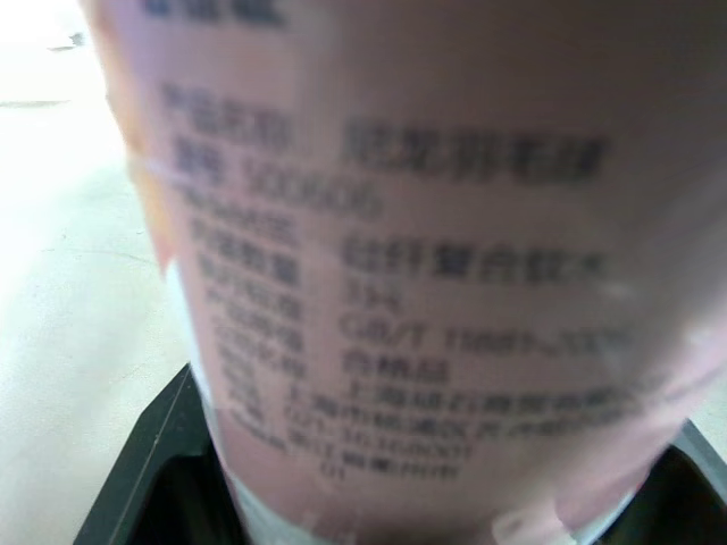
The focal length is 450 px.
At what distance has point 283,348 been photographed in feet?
0.17

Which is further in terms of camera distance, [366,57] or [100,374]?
[100,374]

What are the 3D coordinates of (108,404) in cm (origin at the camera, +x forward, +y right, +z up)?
(9.9, -5.7, -3.0)

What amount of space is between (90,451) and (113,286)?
50mm

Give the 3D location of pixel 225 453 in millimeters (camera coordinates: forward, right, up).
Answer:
(63, -19, -26)

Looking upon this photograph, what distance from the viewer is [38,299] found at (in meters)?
0.12

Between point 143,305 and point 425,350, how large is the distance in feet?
0.32

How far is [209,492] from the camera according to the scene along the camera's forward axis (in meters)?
0.06

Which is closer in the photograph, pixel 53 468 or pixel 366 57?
pixel 366 57

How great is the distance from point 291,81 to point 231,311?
1.09 inches

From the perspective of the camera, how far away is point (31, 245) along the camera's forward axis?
5.35 inches

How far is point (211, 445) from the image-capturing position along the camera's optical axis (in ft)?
0.21

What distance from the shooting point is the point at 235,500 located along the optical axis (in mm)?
66

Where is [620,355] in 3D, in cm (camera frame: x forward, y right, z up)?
(5.1, 2.9, -1.0)

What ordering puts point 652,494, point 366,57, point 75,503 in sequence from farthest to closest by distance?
point 75,503
point 652,494
point 366,57

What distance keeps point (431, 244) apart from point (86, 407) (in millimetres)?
93

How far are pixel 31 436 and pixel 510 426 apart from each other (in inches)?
3.82

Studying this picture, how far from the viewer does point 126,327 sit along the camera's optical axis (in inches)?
4.54

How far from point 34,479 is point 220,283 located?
0.07 metres

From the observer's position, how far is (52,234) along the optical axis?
0.14 meters

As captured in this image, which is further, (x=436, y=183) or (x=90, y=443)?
(x=90, y=443)

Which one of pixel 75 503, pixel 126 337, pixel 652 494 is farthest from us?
pixel 126 337

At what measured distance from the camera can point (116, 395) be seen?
0.10 metres
